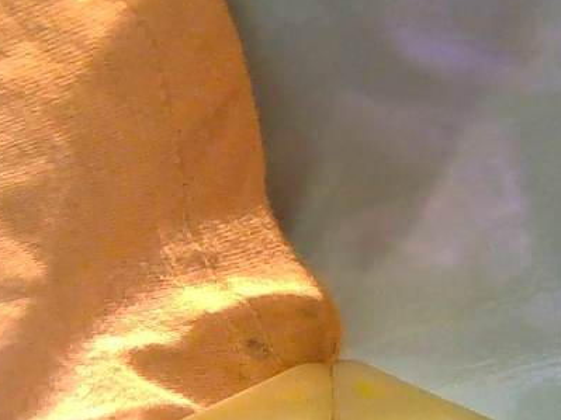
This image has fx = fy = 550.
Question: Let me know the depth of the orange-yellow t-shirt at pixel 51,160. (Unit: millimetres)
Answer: Roughly 94 millimetres.

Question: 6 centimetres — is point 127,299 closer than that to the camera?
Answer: No.

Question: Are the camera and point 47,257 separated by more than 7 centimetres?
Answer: Yes.

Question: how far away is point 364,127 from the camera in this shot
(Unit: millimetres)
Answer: Roughly 81 millimetres.

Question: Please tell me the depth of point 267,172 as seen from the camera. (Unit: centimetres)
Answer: Roughly 8.9 centimetres.

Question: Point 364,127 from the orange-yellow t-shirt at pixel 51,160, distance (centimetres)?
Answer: Roughly 5.3 centimetres.

